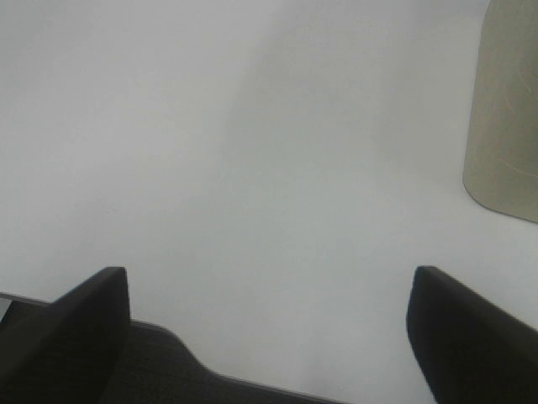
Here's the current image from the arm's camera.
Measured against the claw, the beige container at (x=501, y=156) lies right.
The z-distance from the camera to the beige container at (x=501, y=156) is 34.8 cm.
